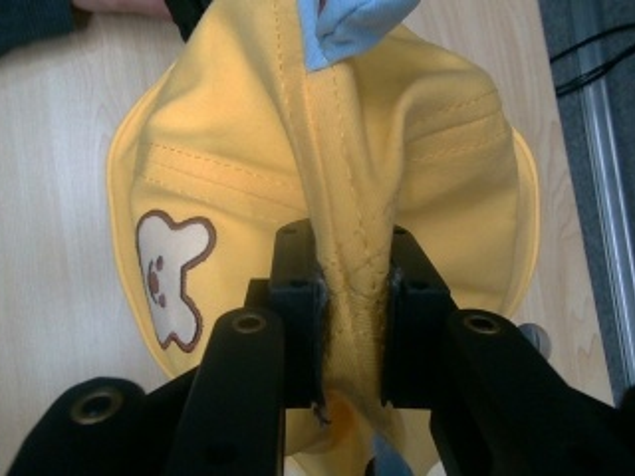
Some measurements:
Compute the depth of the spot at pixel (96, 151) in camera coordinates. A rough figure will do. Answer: approx. 39 centimetres
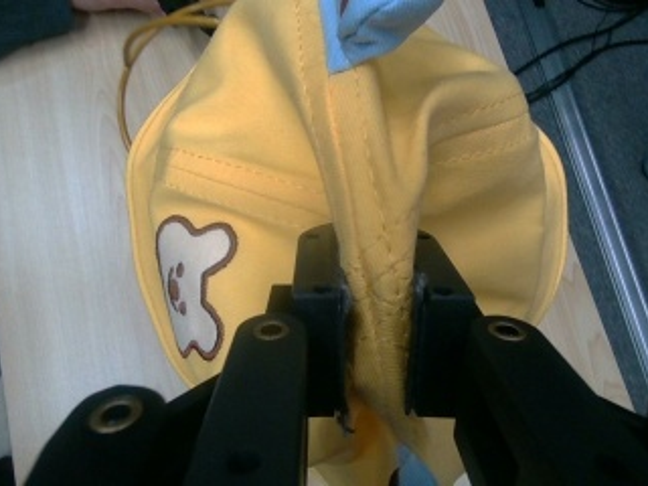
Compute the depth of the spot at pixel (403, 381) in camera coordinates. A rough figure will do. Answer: approx. 9 centimetres
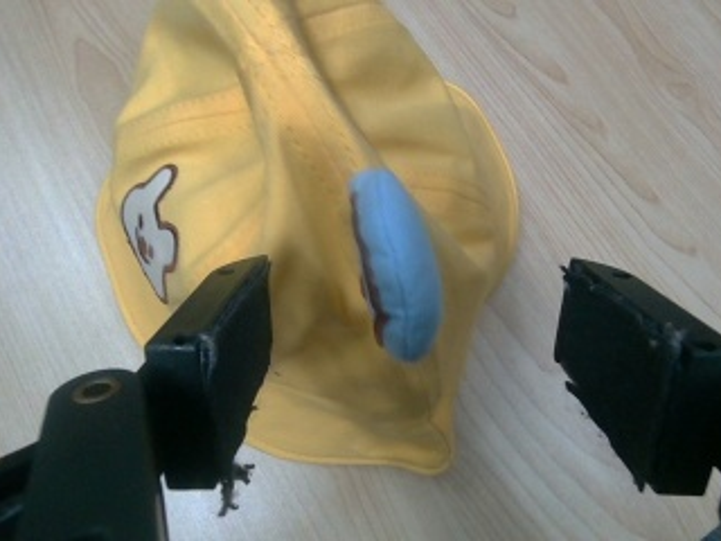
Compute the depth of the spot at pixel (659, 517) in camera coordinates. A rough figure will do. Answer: approx. 23 centimetres
